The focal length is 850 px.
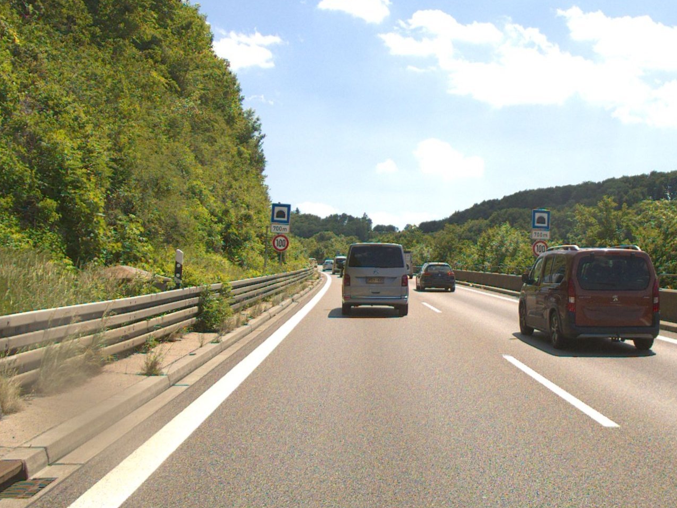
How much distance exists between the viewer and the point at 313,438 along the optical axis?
7.25m

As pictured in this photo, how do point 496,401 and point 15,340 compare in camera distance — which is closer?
point 15,340

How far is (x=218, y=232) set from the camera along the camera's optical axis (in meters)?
36.5

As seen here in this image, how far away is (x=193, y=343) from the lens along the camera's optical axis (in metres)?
14.0

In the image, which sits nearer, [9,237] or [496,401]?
[496,401]

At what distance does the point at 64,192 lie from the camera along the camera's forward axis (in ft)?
57.4

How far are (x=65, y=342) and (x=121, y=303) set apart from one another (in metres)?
1.72

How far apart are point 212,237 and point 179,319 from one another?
20.5 meters

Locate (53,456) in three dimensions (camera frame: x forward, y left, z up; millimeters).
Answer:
(6332, 2060, -1401)

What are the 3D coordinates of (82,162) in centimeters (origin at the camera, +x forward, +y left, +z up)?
(2050, 601, 206)

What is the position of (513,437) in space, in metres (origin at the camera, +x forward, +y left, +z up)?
(7.40, -1.53, -1.53)

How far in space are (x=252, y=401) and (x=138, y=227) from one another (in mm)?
13424

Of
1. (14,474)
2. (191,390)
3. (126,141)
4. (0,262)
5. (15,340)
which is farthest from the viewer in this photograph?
(126,141)

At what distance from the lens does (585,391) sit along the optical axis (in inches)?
397

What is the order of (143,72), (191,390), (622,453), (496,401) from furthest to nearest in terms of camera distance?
(143,72)
(191,390)
(496,401)
(622,453)

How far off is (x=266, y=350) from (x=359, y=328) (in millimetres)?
4834

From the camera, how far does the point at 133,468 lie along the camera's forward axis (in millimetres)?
6297

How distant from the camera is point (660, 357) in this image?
1357 centimetres

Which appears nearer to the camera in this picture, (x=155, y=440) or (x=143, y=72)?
(x=155, y=440)

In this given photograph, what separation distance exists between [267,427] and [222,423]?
17.3 inches

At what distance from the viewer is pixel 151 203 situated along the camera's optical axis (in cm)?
2423

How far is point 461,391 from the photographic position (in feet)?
32.5

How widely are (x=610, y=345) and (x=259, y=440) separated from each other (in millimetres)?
10245
